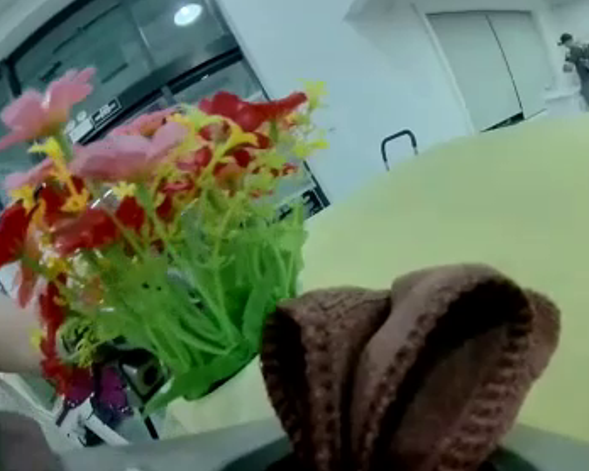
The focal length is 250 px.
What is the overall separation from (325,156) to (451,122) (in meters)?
1.860

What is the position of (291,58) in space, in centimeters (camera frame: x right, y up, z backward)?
(-13.7, 189.4, -263.1)

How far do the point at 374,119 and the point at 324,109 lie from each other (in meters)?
0.607

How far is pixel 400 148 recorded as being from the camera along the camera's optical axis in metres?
2.859

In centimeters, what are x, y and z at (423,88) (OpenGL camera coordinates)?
(151.4, 197.2, -285.3)

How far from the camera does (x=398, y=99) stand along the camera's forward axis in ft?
9.299

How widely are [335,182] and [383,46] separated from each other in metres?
1.808

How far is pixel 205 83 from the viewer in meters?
2.884

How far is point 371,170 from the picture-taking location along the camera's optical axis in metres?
2.914

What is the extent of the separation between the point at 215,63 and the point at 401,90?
2.169 metres

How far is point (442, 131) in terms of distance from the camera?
9.720 feet

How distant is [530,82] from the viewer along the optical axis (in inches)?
125.36

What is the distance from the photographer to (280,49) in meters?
2.601

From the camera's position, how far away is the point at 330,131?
279.5 centimetres

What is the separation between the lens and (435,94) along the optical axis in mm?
2880

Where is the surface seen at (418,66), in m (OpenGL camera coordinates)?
(1.415, 2.255, -2.805)
